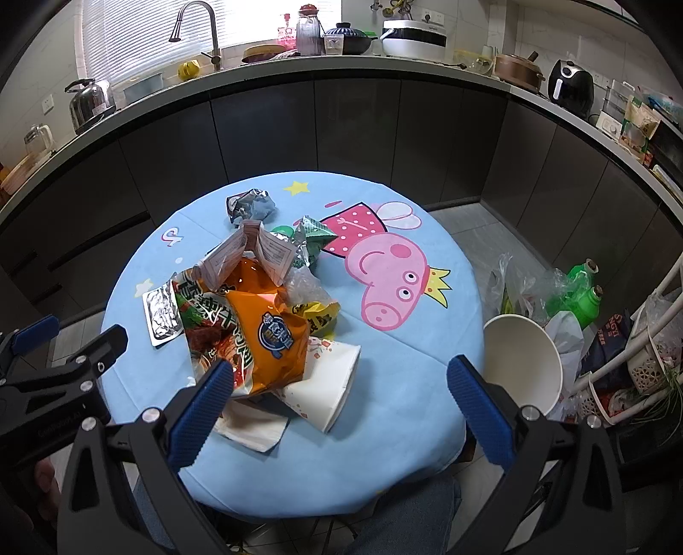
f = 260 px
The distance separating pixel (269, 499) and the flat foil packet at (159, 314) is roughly 259 mm.
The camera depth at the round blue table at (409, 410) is 226 mm.
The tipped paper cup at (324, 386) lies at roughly 202 mm from the camera.
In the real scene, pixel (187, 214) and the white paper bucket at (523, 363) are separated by 736 mm, point to point.
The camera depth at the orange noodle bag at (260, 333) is 194 mm.
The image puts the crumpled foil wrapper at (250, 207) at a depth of 385 mm.
